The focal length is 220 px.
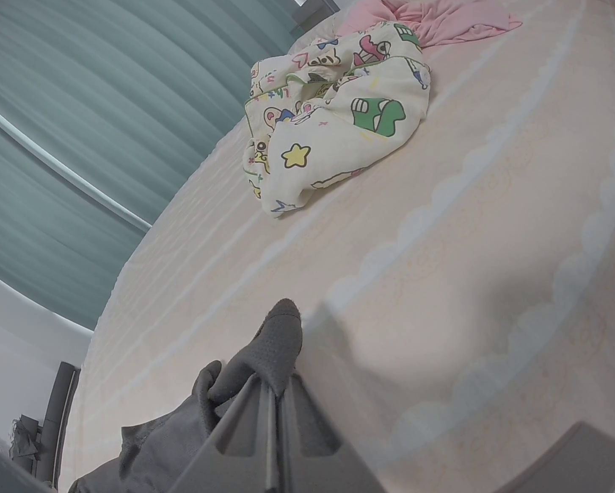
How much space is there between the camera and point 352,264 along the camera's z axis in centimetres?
13.2

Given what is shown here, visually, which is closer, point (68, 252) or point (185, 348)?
point (185, 348)

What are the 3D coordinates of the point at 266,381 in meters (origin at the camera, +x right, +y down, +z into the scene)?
(-0.014, 0.050, 0.071)

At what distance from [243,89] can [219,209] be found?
4.088 ft

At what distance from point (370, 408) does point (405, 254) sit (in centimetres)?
7.7

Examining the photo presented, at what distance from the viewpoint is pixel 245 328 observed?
0.155 m

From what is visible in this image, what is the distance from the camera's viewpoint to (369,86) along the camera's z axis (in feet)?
0.528

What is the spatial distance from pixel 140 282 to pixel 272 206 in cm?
54.1

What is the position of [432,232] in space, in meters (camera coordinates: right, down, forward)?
(0.067, -0.008, 0.112)

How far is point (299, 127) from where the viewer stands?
0.176 meters

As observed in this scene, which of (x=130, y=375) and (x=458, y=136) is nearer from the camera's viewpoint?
(x=458, y=136)

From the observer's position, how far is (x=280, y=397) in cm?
6.6

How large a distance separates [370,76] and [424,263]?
0.531 feet

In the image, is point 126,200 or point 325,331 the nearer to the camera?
point 325,331

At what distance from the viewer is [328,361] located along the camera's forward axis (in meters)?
0.106

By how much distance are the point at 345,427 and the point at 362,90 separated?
227mm

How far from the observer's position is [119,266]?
1.399 metres

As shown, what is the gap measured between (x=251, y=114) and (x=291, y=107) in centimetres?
5.5

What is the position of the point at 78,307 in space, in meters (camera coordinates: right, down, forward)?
(-2.195, 0.577, 1.361)

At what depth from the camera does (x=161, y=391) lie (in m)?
0.171

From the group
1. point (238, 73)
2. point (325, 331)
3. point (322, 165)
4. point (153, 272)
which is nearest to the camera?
point (325, 331)

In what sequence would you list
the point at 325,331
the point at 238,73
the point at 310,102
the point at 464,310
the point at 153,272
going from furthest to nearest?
1. the point at 238,73
2. the point at 153,272
3. the point at 310,102
4. the point at 325,331
5. the point at 464,310

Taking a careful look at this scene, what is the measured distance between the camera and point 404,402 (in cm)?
7.6
